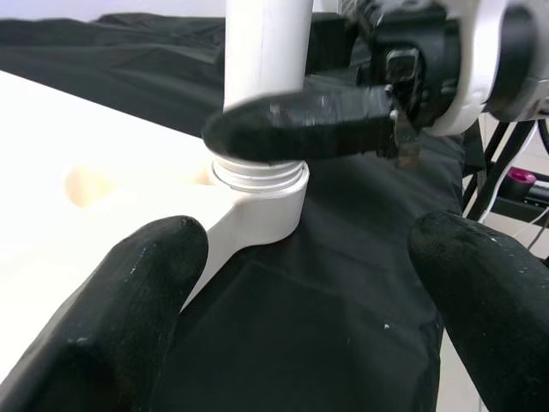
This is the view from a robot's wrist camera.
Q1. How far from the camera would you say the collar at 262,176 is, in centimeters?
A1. 19.1 cm

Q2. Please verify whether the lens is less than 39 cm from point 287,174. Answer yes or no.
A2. Yes

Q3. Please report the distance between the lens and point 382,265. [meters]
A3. 0.218 m

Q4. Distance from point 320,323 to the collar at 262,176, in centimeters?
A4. 8.3 cm

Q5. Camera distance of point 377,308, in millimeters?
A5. 192 mm

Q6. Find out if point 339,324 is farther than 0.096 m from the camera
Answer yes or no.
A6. Yes

